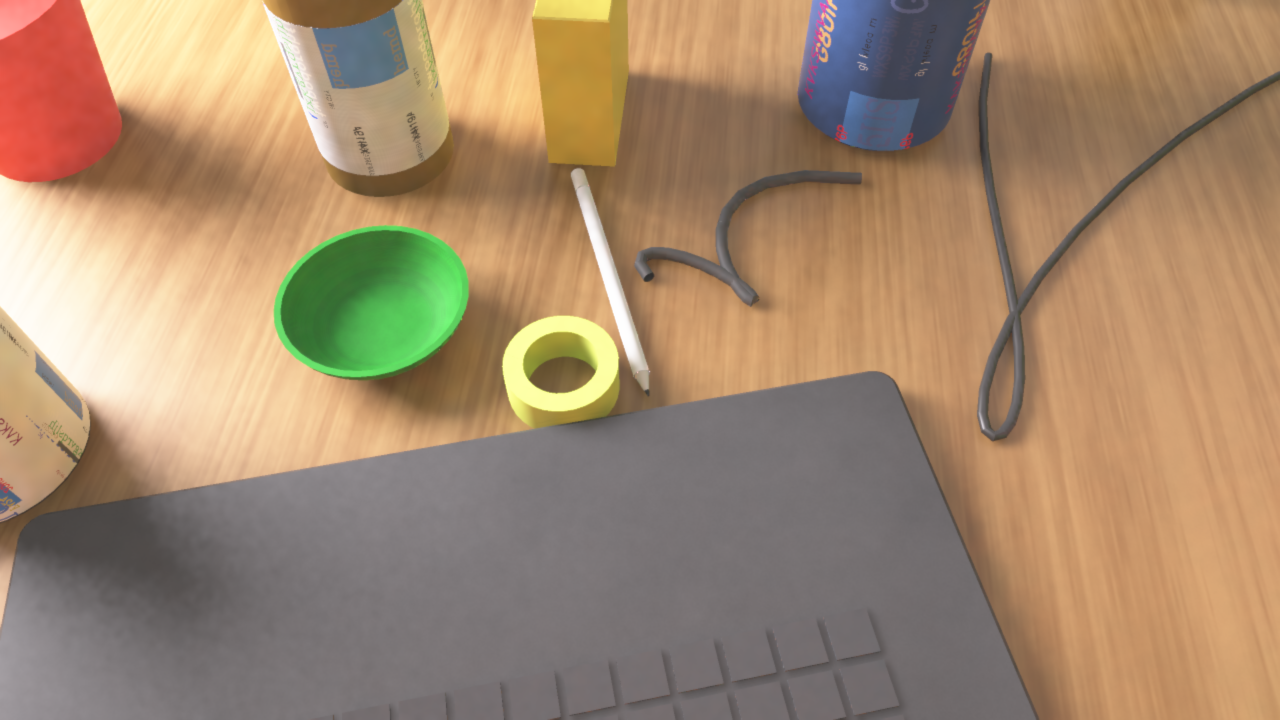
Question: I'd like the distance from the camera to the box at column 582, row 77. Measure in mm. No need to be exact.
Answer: 442 mm

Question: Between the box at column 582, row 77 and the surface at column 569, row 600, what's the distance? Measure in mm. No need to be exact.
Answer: 242 mm

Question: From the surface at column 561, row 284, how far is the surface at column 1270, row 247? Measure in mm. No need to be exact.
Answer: 343 mm

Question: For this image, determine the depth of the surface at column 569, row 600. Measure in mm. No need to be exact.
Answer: 344 mm

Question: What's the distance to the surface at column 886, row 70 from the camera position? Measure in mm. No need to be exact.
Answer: 446 mm

